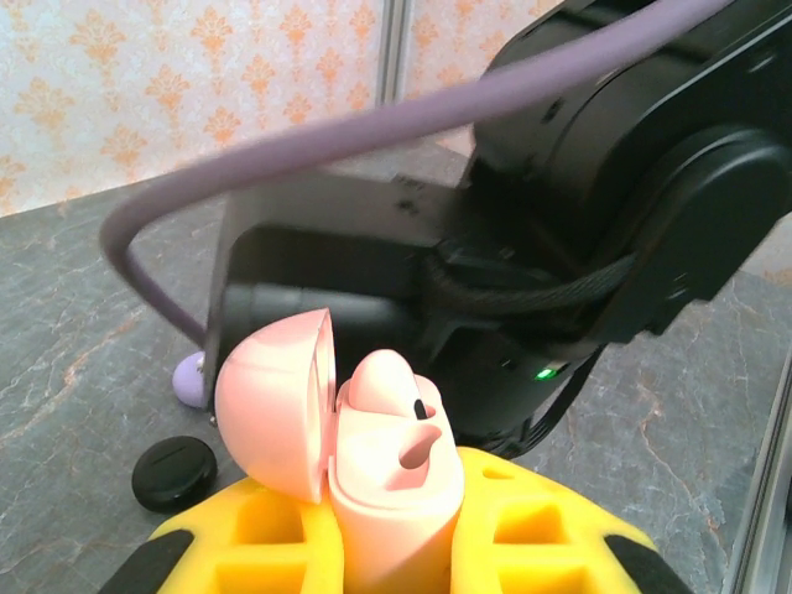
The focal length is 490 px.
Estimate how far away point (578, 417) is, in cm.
39.2
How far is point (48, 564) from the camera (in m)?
0.265
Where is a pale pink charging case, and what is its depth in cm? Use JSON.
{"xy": [391, 464], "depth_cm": 7.6}
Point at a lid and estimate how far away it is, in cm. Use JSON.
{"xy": [279, 432], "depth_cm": 6.4}
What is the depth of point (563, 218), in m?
0.120
